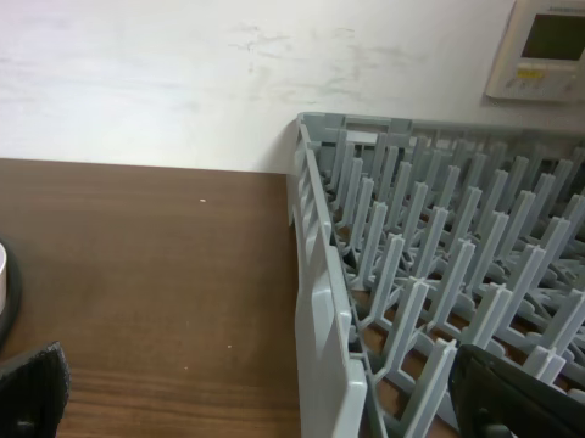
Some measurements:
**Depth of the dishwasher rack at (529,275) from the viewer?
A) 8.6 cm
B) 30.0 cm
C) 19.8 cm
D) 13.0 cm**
B) 30.0 cm

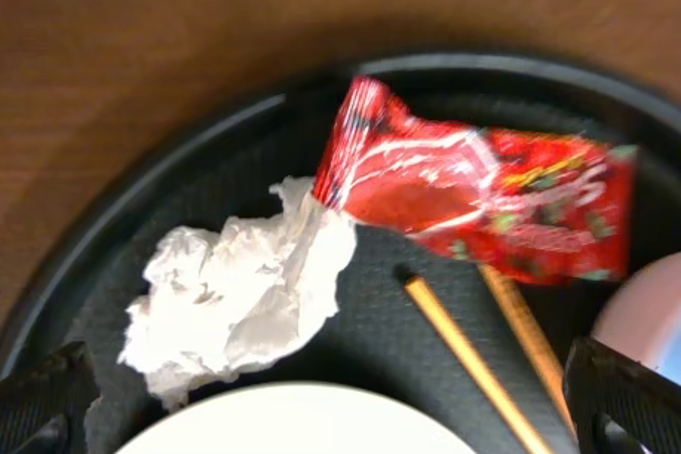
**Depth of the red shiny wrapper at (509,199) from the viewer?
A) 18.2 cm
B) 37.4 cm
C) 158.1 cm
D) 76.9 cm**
A) 18.2 cm

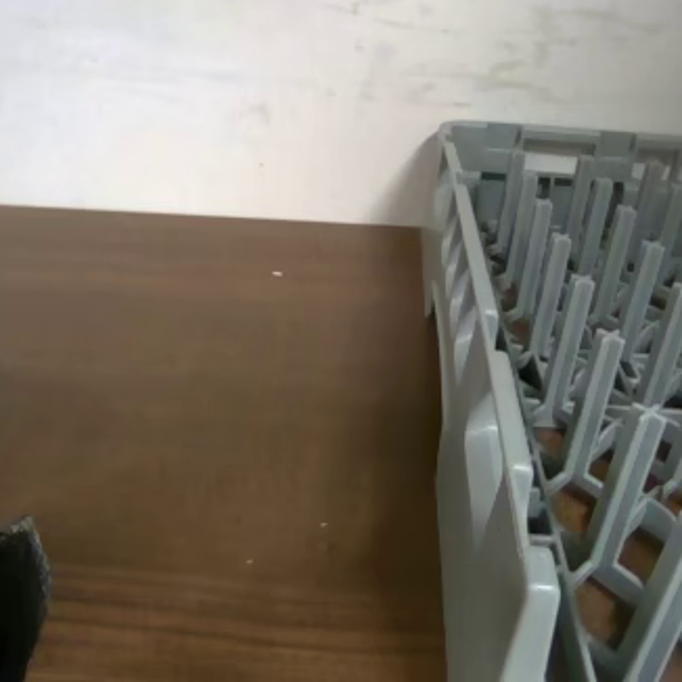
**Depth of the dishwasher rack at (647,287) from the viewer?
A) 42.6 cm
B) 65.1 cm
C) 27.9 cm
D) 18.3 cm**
A) 42.6 cm

